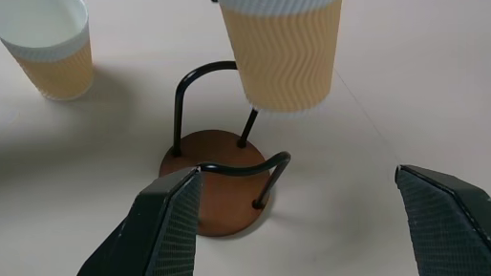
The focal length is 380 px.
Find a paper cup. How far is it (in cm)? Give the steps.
Location: (38, 19)
Edge pixels: (18, 61), (86, 10)
Size in the image = √((86 - 18)² + (61 - 10)²) = 85 px
Real size ≈ 7.0 cm
Distance = focal length · real size / size in the image = 380 · 7.0 / 85 = 31.3 cm
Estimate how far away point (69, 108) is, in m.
0.362
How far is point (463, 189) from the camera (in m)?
0.078
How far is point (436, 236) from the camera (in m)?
0.082
